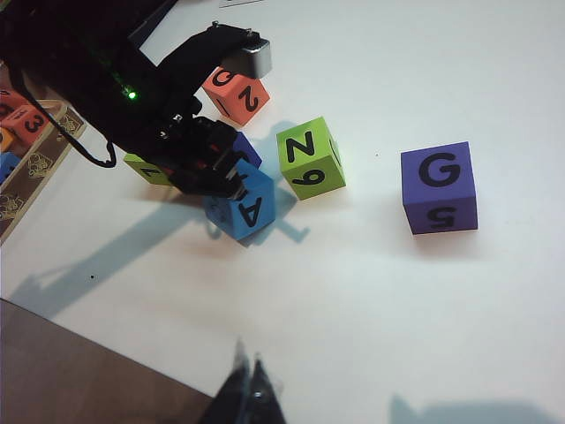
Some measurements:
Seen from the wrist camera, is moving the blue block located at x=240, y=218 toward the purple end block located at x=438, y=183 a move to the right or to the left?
right
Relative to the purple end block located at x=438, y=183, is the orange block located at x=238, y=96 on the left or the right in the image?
left
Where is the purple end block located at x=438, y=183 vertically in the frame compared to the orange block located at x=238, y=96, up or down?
down
